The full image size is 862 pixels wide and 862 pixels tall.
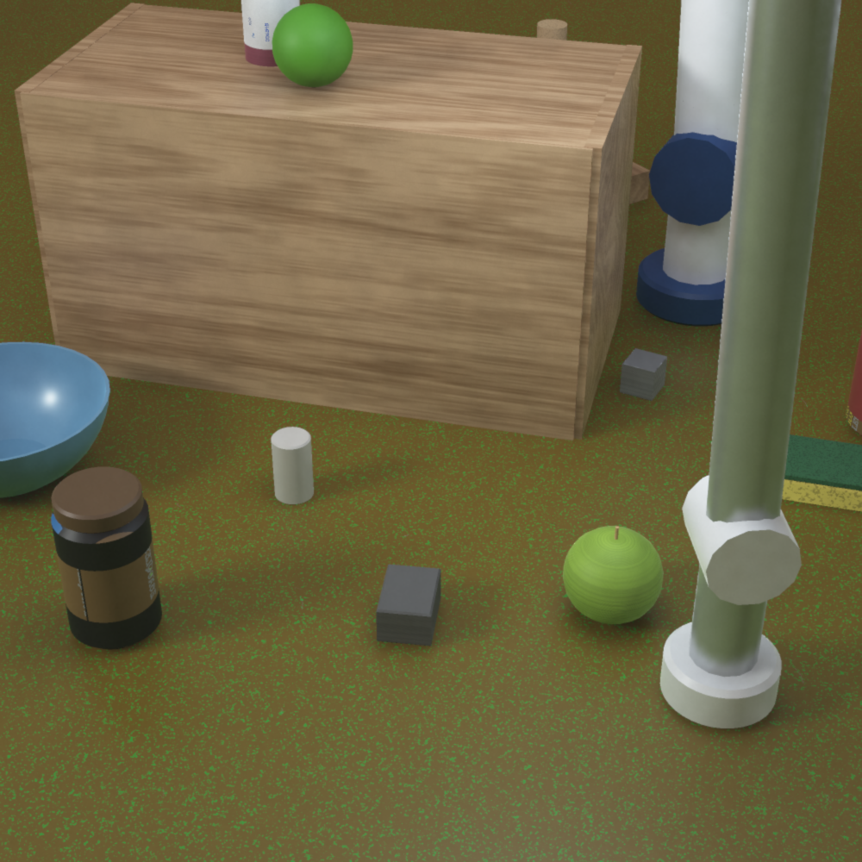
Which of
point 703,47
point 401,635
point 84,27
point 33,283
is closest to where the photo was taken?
point 401,635

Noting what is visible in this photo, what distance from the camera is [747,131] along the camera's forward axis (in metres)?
0.78

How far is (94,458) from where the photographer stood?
4.110 ft

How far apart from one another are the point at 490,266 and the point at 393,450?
0.18 metres

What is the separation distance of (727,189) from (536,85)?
0.746ft

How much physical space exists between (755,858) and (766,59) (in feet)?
1.55

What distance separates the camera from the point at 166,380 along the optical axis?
1.35 meters

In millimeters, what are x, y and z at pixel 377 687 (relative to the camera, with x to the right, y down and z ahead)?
(-37, 177, 1023)

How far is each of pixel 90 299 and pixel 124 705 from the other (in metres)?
0.45

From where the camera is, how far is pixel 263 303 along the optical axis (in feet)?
4.19

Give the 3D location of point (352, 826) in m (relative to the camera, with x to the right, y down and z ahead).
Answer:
(-0.048, 0.245, 0.920)

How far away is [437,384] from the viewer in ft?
4.20

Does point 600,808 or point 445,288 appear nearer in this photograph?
point 600,808

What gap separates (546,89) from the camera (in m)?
1.23

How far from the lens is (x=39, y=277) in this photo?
1.52 meters

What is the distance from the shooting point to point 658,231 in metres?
1.61

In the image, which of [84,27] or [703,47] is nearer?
[703,47]
